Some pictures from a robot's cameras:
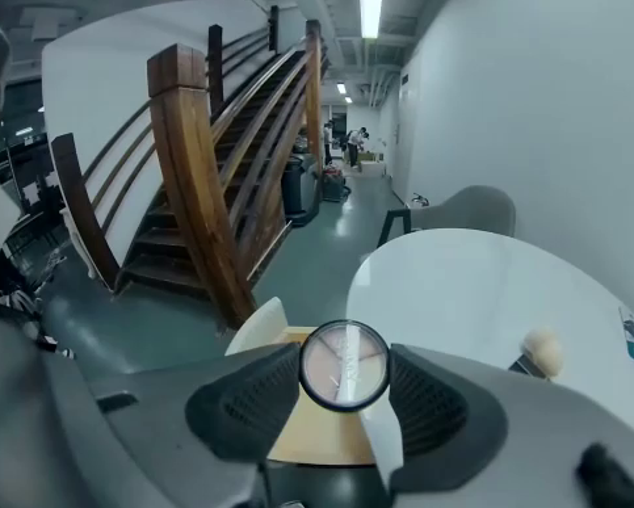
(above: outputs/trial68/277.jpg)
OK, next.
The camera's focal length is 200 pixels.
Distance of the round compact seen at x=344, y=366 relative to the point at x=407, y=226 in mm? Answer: The segment joining the point at x=407, y=226 and the round compact seen at x=344, y=366 has a length of 900 mm.
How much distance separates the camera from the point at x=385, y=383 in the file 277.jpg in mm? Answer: The point at x=385, y=383 in the file 277.jpg sits 86 mm from the camera.
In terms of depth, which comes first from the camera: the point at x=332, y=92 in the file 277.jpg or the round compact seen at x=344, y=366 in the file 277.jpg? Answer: Of the two, the point at x=332, y=92 in the file 277.jpg and the round compact seen at x=344, y=366 in the file 277.jpg, the one nearest the camera is the round compact seen at x=344, y=366 in the file 277.jpg.
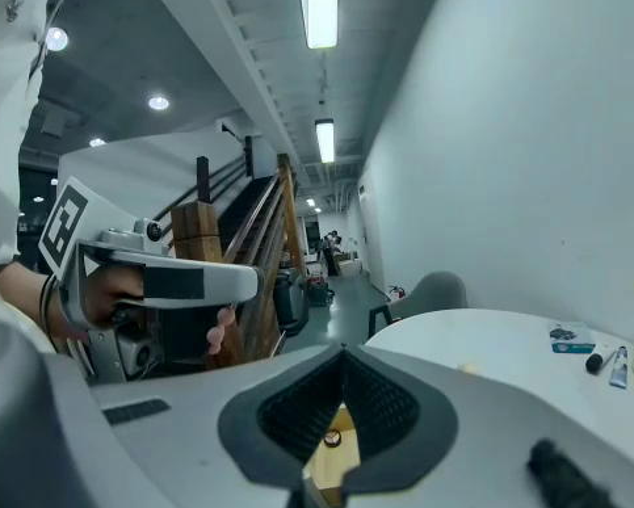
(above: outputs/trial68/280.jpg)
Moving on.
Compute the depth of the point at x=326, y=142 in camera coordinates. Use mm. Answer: The camera sees the point at x=326, y=142 at a depth of 2340 mm.
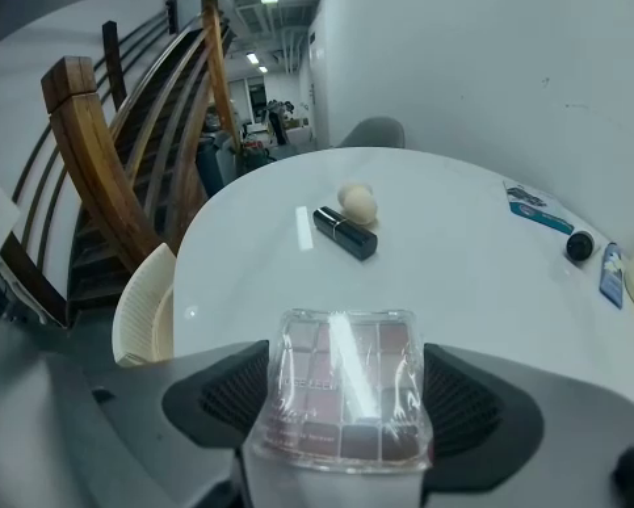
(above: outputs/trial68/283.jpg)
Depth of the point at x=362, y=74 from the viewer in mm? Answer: The point at x=362, y=74 has a depth from the camera of 907 mm.
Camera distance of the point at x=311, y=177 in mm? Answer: In this image, the depth of the point at x=311, y=177 is roughly 332 mm.
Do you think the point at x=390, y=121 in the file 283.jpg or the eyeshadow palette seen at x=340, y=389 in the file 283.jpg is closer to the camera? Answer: In the comparison between the point at x=390, y=121 in the file 283.jpg and the eyeshadow palette seen at x=340, y=389 in the file 283.jpg, the closer to the camera is the eyeshadow palette seen at x=340, y=389 in the file 283.jpg.
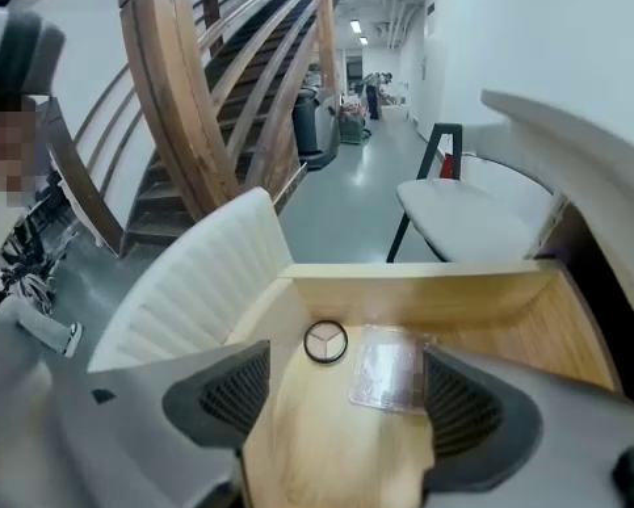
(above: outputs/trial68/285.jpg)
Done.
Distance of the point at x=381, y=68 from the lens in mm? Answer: The distance between the lens and the point at x=381, y=68 is 3089 mm.
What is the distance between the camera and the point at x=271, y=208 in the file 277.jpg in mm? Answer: Seen from the camera, the point at x=271, y=208 in the file 277.jpg lies at a depth of 1626 mm.
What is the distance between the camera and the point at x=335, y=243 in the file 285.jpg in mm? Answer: The point at x=335, y=243 in the file 285.jpg has a depth from the camera of 1116 mm.
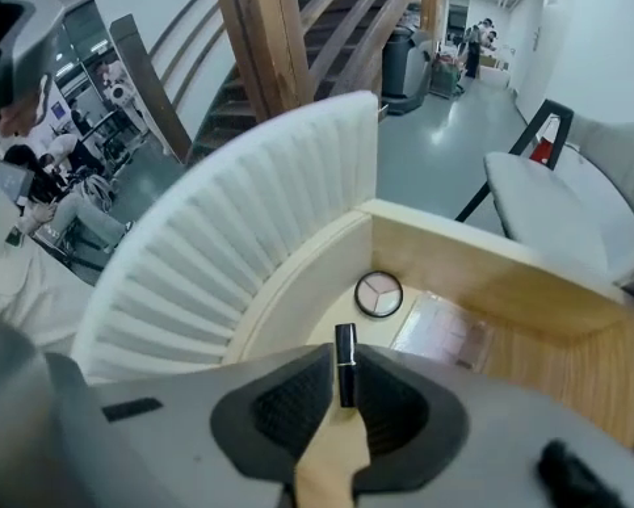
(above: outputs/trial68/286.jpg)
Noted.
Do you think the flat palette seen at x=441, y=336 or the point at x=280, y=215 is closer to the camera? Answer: The nearer to the camera, of the flat palette seen at x=441, y=336 and the point at x=280, y=215, is the point at x=280, y=215.
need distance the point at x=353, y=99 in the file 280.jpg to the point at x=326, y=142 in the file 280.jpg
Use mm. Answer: The 3D distance between the point at x=353, y=99 in the file 280.jpg and the point at x=326, y=142 in the file 280.jpg comes to 638 mm.
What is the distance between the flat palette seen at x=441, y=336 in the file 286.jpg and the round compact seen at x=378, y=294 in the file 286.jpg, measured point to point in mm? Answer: Going straight from the flat palette seen at x=441, y=336 in the file 286.jpg to the round compact seen at x=378, y=294 in the file 286.jpg covers 78 mm.
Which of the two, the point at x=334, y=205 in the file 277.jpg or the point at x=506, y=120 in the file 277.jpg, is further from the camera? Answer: Of the pair the point at x=334, y=205 in the file 277.jpg and the point at x=506, y=120 in the file 277.jpg, the one farther out is the point at x=334, y=205 in the file 277.jpg.
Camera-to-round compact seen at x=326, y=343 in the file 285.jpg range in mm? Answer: The z-distance from the camera to the round compact seen at x=326, y=343 in the file 285.jpg is 212 mm.
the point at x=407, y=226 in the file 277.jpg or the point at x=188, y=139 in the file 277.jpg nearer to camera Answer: Of the two, the point at x=407, y=226 in the file 277.jpg and the point at x=188, y=139 in the file 277.jpg, the one nearest the camera is the point at x=188, y=139 in the file 277.jpg.
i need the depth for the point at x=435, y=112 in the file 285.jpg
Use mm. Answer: The camera depth at the point at x=435, y=112 in the file 285.jpg is 1761 mm.
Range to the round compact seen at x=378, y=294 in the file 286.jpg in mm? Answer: Relative to the camera, the round compact seen at x=378, y=294 in the file 286.jpg sits at a depth of 193 mm.
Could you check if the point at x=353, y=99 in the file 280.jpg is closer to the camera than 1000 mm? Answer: no
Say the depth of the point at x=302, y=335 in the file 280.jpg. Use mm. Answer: By my estimate, the point at x=302, y=335 in the file 280.jpg is 2228 mm from the camera.
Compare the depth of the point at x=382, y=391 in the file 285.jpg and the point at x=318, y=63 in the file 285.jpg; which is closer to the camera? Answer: Depth-wise, of the point at x=382, y=391 in the file 285.jpg and the point at x=318, y=63 in the file 285.jpg, the nearer is the point at x=382, y=391 in the file 285.jpg.
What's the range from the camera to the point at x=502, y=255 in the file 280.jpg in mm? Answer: In camera coordinates, the point at x=502, y=255 in the file 280.jpg has a depth of 555 mm.
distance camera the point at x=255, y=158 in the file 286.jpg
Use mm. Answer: From where the picture was taken, the point at x=255, y=158 in the file 286.jpg is about 78 mm away.
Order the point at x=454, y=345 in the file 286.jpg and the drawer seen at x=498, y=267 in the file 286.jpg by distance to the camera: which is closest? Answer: Of the two, the point at x=454, y=345 in the file 286.jpg and the drawer seen at x=498, y=267 in the file 286.jpg, the one nearest the camera is the drawer seen at x=498, y=267 in the file 286.jpg.
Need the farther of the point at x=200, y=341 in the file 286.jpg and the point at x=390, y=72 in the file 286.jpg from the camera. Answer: Of the point at x=200, y=341 in the file 286.jpg and the point at x=390, y=72 in the file 286.jpg, the one sitting further away is the point at x=390, y=72 in the file 286.jpg.
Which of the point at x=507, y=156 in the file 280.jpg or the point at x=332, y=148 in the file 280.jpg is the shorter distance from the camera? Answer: In the comparison between the point at x=507, y=156 in the file 280.jpg and the point at x=332, y=148 in the file 280.jpg, the closer to the camera is the point at x=507, y=156 in the file 280.jpg.
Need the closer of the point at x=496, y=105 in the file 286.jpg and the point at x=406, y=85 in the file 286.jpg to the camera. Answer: Depth-wise, of the point at x=496, y=105 in the file 286.jpg and the point at x=406, y=85 in the file 286.jpg, the nearer is the point at x=406, y=85 in the file 286.jpg.
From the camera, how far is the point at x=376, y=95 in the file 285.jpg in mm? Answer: The point at x=376, y=95 in the file 285.jpg appears at a camera distance of 3373 mm.
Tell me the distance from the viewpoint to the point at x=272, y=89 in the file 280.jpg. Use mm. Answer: From the lens, the point at x=272, y=89 in the file 280.jpg is about 1649 mm away.
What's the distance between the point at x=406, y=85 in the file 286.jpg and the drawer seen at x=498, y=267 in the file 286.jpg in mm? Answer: The distance of the point at x=406, y=85 in the file 286.jpg from the drawer seen at x=498, y=267 in the file 286.jpg is about 1875 mm.
